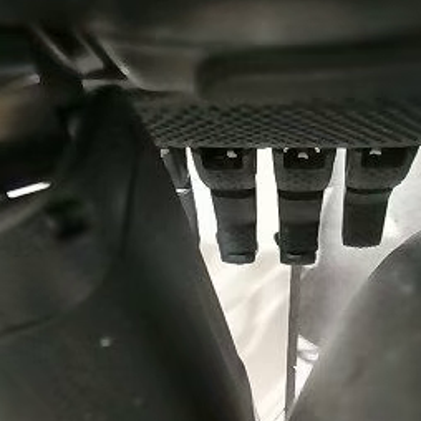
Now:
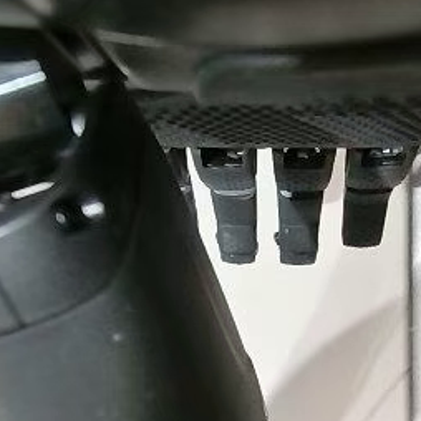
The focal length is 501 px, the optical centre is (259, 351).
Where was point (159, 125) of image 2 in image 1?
on the gripper
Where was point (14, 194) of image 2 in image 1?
on the gripper
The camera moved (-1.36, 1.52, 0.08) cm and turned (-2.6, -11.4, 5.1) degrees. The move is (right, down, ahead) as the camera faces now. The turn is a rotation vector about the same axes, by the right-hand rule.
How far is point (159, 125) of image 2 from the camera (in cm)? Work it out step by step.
Match in image 1: it moves with the camera, so can't triangulate
Depth by eye: about 7.8 cm
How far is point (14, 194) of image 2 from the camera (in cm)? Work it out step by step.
Match in image 1: it moves with the camera, so can't triangulate
Depth by eye: about 5.2 cm
